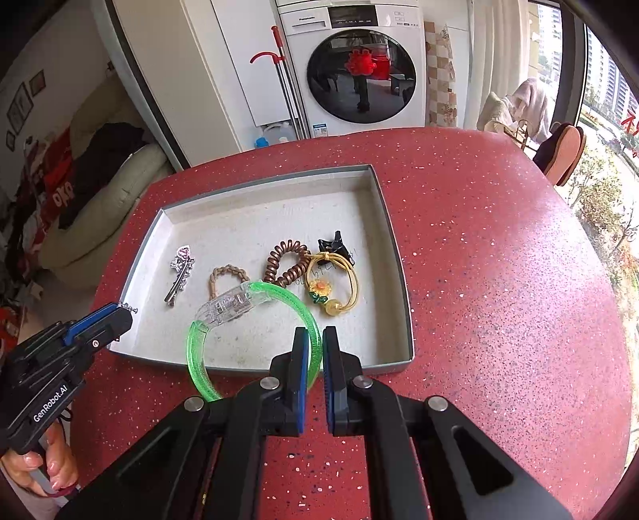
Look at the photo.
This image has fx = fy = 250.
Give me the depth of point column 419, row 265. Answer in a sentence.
Point column 419, row 265 appears at a camera distance of 21.4 centimetres.
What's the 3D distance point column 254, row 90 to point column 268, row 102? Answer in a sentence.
The straight-line distance between point column 254, row 90 and point column 268, row 102 is 9.8 centimetres.
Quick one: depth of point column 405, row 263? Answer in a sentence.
The depth of point column 405, row 263 is 21.7 centimetres.
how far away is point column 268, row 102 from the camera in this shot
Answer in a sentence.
Seen from the camera, point column 268, row 102 lies at a depth of 97.0 centimetres.
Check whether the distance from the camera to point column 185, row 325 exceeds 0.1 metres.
Yep
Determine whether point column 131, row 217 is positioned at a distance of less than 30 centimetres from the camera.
Nope
